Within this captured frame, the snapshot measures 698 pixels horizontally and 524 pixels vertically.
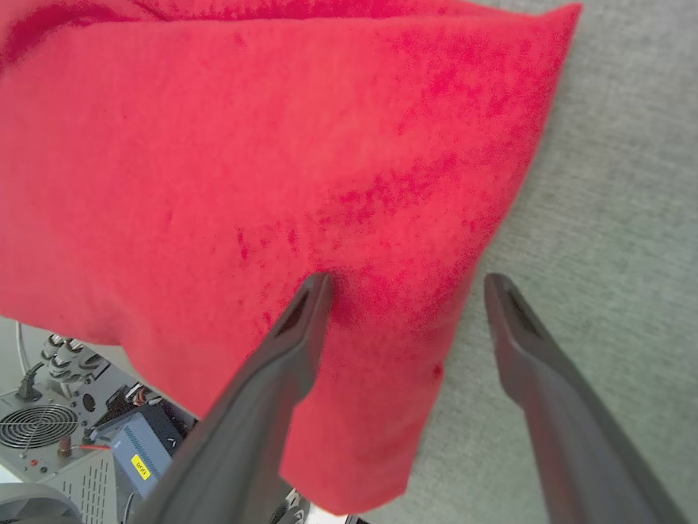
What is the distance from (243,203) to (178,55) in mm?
54

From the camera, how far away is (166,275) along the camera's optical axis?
0.158m

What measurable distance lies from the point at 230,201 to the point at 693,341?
149 mm

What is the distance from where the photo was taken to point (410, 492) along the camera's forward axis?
14.8 cm

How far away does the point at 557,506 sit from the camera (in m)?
0.061

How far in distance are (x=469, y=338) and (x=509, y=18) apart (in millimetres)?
93

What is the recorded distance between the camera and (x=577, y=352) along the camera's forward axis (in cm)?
10.7

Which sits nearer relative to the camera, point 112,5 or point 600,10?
point 600,10

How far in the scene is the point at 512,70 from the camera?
9.7cm

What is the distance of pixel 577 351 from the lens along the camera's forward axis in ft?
0.351

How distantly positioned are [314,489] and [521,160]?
145mm

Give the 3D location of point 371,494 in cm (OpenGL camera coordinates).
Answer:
(0.9, -9.0, -14.9)

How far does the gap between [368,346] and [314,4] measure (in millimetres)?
109

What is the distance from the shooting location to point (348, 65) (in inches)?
4.49

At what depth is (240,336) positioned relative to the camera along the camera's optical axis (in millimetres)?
149

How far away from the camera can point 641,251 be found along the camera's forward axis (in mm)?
96

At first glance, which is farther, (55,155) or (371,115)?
(55,155)

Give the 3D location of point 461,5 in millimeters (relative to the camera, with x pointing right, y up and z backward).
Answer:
(31, 72, -104)

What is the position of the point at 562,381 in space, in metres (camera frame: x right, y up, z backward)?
(0.040, -0.022, -0.068)

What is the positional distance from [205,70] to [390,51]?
6.5 centimetres

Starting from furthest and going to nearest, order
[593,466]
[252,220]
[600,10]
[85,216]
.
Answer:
[85,216] > [252,220] > [600,10] > [593,466]

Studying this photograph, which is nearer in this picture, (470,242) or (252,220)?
(470,242)

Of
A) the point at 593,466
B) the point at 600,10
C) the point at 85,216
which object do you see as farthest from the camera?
the point at 85,216
